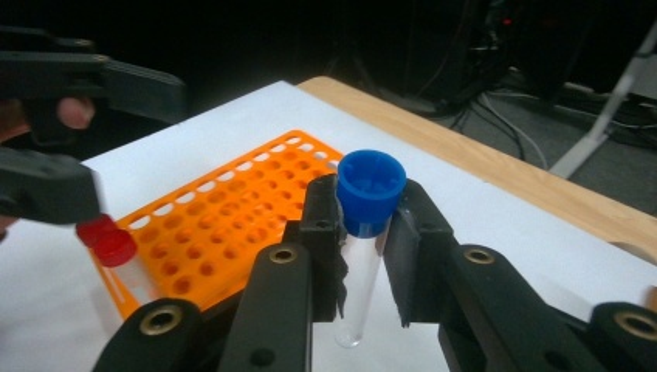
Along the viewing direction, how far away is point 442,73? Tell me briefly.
Around 1.50 metres.
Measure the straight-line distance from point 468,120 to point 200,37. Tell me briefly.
Somewhere around 1.26 metres.
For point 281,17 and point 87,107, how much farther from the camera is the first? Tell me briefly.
Point 281,17 is farther by 1.15 metres.
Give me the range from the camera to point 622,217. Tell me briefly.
Roughly 0.37 metres.
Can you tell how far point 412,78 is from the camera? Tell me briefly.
Close to 1.53 metres.
